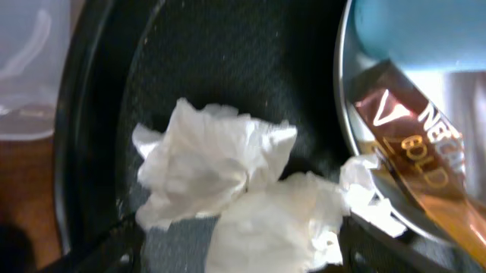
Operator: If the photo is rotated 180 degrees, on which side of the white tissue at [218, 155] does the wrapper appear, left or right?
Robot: left
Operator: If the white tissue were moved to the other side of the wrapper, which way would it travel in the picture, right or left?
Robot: right
